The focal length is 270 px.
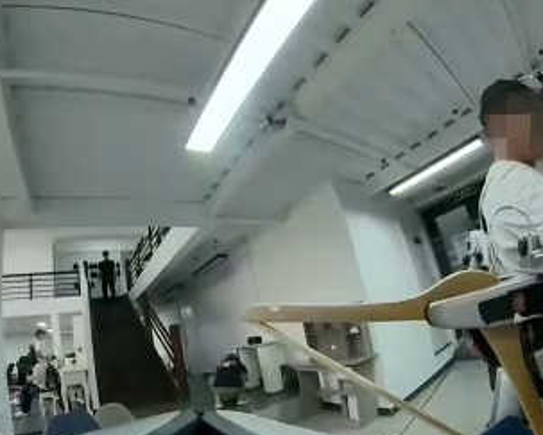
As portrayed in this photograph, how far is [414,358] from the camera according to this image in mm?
3119

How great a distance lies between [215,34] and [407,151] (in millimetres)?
2708

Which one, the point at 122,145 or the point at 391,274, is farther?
the point at 391,274

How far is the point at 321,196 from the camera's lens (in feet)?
11.57

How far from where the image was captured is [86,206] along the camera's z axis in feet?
7.77

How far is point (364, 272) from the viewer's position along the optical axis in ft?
10.21

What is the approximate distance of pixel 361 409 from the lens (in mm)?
2401

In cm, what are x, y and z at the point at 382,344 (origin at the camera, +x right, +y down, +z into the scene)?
(129.1, 132.7, 281.0)

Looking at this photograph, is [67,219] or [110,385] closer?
[67,219]

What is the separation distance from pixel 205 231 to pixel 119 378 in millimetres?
3059

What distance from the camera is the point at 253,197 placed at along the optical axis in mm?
3491

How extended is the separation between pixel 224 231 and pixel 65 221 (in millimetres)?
2400

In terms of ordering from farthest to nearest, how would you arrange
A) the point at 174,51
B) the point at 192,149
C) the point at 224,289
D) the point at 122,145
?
1. the point at 224,289
2. the point at 122,145
3. the point at 192,149
4. the point at 174,51

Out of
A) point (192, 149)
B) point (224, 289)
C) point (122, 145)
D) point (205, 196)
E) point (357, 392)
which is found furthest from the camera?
point (224, 289)

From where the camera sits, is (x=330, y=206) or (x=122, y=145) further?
(x=330, y=206)

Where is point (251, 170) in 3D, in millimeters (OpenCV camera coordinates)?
(-178, -444, 2633)

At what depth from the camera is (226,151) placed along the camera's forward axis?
2.55 metres

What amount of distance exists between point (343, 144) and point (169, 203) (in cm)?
197.9

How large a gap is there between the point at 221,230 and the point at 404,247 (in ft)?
8.88

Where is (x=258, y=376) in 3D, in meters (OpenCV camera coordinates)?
(-0.084, 2.293, 3.521)

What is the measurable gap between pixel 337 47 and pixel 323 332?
2.89 metres

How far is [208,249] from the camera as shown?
4.58 metres

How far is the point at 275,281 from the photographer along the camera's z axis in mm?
3994
